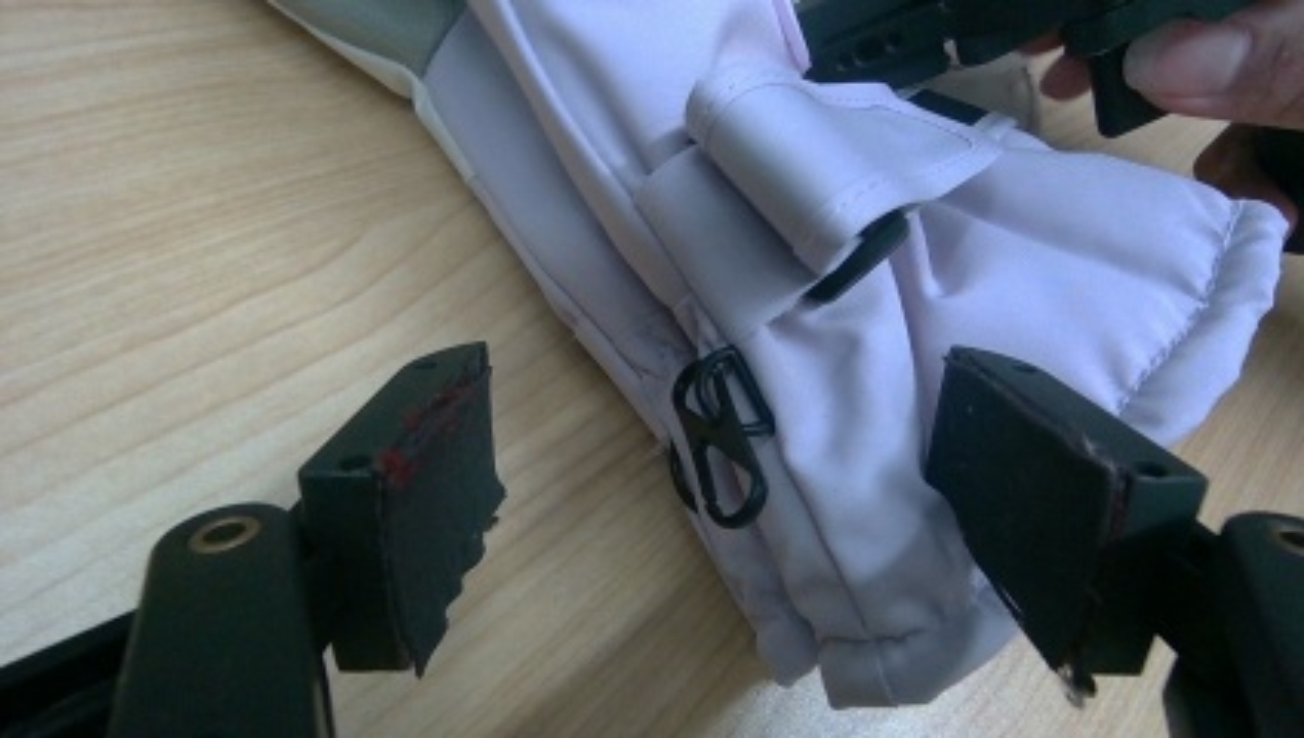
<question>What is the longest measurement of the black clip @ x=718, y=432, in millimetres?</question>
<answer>22 mm</answer>
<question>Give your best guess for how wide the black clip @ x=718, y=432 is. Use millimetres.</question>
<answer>12 mm</answer>
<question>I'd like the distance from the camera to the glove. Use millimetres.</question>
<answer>89 mm</answer>
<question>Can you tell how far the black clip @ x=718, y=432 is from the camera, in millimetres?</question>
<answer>91 mm</answer>
